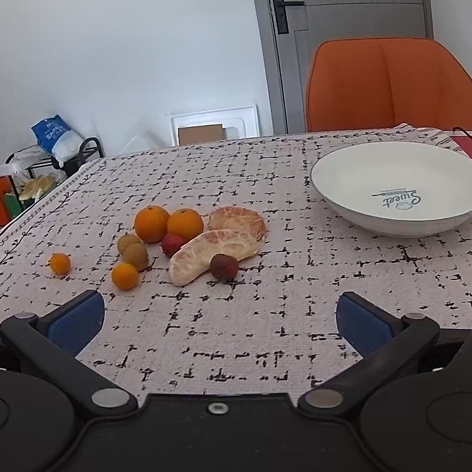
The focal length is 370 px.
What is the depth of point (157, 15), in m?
1.69
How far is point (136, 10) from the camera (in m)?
1.69
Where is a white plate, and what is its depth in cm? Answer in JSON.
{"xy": [393, 189], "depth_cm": 39.6}
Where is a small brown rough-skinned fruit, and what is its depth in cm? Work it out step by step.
Position in the image: (225, 268)
Opposite edges: (209, 264), (238, 270)
Size in the image = √((238 - 209)² + (270 - 264)²) = 30 px
Real size ≈ 2.5 cm
Depth = focal length × real size / size in the image = 370 × 2.5 / 30 = 30.8 cm
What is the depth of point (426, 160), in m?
0.40
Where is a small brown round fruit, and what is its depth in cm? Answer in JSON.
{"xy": [128, 239], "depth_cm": 36.7}
